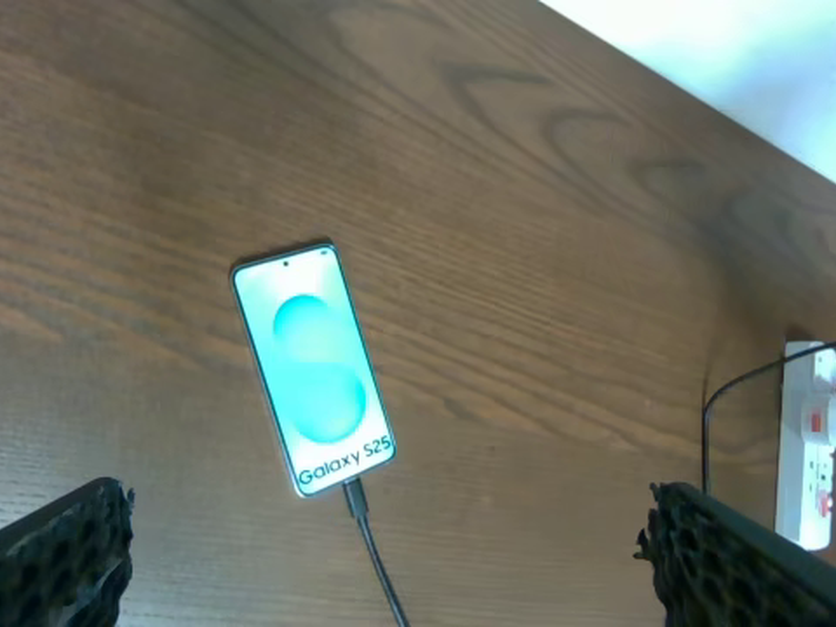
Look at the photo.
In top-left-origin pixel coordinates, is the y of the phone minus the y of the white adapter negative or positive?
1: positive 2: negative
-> 2: negative
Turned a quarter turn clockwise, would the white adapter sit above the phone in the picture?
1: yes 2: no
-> 2: no
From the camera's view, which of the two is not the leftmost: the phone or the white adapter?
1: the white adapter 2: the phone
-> 1: the white adapter
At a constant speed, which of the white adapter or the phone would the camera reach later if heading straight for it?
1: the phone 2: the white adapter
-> 2: the white adapter
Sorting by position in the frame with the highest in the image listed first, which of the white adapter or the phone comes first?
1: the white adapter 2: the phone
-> 2: the phone
